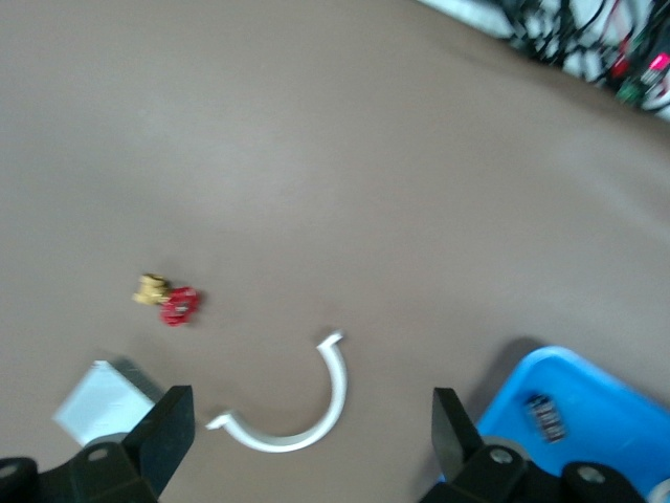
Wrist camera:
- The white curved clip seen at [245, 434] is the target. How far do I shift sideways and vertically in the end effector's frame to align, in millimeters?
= 105 to the left; 187 down
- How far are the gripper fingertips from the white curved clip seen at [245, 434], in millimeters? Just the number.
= 385
